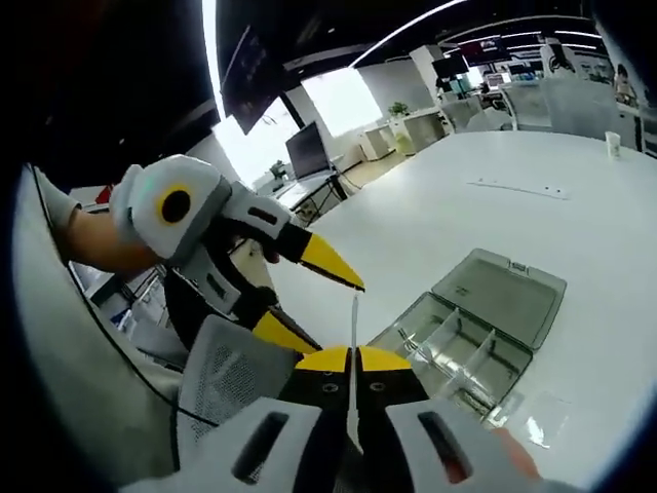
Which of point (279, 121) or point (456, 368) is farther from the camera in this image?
point (279, 121)

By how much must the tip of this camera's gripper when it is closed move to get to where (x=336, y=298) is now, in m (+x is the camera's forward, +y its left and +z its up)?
(0.289, 0.027, -0.040)

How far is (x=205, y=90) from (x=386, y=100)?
13.361 ft

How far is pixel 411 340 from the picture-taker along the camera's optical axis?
0.263m

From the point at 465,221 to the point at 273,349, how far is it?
1.448 feet

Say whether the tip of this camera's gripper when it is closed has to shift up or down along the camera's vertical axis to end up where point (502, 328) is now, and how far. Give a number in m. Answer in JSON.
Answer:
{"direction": "down", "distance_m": 0.035}

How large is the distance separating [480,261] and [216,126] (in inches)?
189.14

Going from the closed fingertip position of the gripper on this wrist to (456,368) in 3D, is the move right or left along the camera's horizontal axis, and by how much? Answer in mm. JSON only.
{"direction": "right", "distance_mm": 119}

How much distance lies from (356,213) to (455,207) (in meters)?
0.337

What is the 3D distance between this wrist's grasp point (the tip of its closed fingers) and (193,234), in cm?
14.0

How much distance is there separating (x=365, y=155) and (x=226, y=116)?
3225mm

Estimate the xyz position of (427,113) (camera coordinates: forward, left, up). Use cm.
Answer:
(304.8, -145.4, 238.6)

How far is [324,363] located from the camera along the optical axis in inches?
3.41

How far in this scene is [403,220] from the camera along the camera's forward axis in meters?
0.525

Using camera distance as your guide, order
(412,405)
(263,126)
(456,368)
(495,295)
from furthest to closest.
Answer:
(263,126)
(495,295)
(456,368)
(412,405)

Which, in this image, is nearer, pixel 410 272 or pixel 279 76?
pixel 410 272

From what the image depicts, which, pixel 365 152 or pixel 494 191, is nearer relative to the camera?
pixel 494 191

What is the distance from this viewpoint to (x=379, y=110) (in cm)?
441.1

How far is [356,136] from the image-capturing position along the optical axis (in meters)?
4.488

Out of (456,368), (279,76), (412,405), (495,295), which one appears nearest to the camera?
(412,405)

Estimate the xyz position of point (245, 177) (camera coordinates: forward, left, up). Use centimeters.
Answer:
(383.3, 196.5, 144.7)

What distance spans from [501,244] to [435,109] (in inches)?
155.49

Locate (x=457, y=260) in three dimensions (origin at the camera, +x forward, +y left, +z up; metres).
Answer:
(0.335, -0.193, -0.018)

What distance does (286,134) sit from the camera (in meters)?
3.832

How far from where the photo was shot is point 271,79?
594 millimetres

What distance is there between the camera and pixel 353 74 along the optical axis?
3917mm

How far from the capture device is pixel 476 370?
18.4cm
